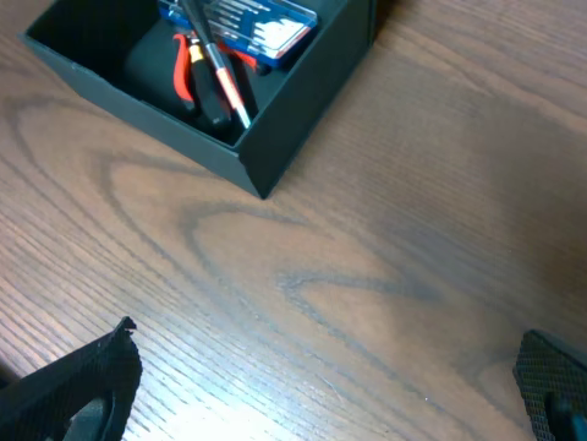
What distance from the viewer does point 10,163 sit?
359 mm

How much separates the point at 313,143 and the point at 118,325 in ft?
0.672

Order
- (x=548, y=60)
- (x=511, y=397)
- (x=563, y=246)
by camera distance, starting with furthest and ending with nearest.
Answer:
(x=548, y=60) > (x=563, y=246) > (x=511, y=397)

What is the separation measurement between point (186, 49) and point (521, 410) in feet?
1.266

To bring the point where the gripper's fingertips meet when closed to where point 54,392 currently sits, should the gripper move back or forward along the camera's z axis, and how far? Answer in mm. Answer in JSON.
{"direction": "back", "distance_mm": 25}

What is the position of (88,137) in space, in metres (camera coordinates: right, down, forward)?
(-0.178, -0.072, 0.358)

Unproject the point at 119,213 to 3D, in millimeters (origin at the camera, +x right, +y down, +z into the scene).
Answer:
(-140, -5, 331)

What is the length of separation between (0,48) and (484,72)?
458 millimetres

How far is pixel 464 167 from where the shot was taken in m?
0.310

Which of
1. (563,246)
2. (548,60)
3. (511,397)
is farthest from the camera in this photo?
(548,60)

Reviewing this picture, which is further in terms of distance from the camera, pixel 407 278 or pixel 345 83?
pixel 345 83

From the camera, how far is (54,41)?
1.053ft

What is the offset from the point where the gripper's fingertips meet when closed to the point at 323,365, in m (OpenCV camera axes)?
(0.014, 0.067, 0.181)

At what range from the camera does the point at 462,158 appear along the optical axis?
1.026ft

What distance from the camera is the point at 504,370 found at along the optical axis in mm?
260

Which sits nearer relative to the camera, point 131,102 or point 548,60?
point 131,102

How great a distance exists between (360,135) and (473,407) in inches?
8.64

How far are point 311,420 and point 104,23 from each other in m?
0.358

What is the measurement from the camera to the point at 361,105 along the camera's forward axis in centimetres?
33.9

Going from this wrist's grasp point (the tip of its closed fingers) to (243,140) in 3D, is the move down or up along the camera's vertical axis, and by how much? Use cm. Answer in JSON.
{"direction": "up", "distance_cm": 8.4}

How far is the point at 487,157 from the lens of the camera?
311 millimetres

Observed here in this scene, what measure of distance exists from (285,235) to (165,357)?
0.122 metres

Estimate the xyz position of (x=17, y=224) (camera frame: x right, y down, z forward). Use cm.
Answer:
(-22.4, 0.3, 33.9)

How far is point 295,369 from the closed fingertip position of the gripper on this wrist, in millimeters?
195

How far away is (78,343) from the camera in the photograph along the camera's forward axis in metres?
0.301

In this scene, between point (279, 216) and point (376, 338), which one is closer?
point (376, 338)

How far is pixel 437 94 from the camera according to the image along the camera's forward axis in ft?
1.097
